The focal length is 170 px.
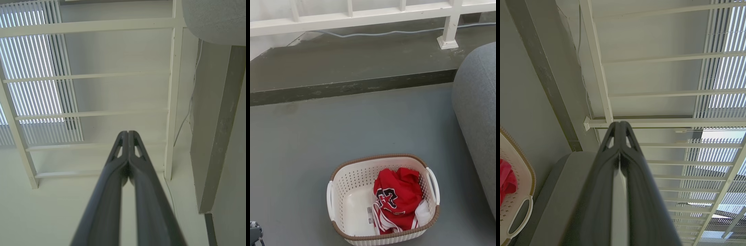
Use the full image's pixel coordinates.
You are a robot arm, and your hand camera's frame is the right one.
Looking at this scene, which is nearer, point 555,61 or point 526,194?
point 526,194

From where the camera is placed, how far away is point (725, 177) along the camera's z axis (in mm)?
1199

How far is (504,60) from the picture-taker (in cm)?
53.1

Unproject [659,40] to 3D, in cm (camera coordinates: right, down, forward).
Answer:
(20.6, -46.4, 92.6)

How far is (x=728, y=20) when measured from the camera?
2.363 ft

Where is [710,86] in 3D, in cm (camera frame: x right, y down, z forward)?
(46.5, -19.9, 90.2)

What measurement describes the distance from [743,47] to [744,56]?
40mm

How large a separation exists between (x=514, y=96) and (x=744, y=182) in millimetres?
1764

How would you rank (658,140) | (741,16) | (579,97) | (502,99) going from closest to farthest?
1. (502,99)
2. (741,16)
3. (579,97)
4. (658,140)

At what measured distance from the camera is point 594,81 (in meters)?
1.07

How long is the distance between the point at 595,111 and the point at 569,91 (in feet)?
1.19

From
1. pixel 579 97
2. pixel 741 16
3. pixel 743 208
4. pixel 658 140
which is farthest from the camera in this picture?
pixel 743 208

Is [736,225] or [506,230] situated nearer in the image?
[506,230]

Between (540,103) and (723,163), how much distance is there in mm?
1184

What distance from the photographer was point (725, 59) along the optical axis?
82.2 centimetres

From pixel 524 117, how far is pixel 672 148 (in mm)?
966

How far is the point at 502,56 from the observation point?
520 millimetres

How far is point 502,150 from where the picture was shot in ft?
1.36

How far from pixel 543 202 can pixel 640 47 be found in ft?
2.99

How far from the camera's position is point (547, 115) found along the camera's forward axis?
0.78 meters

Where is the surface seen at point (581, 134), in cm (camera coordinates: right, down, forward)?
(-25.3, 6.6, 100.9)

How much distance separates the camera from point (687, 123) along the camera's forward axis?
979mm

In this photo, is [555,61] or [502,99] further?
[555,61]
